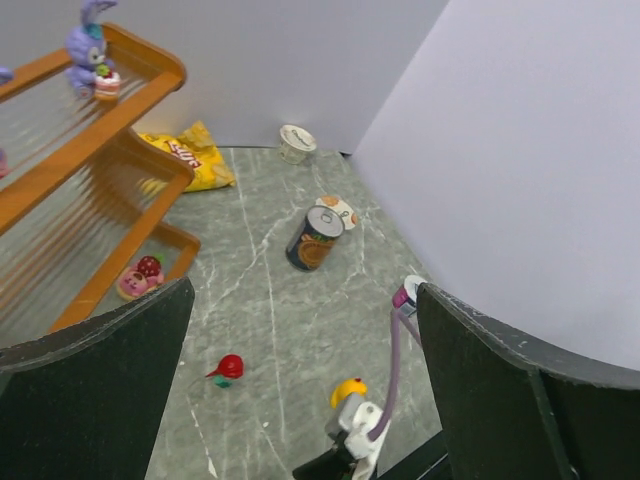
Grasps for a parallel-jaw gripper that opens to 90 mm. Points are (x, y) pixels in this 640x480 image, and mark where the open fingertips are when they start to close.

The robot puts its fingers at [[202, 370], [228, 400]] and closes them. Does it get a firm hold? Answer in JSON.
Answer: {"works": false, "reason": "slips"}

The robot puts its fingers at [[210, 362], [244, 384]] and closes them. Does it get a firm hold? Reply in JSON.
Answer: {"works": true}

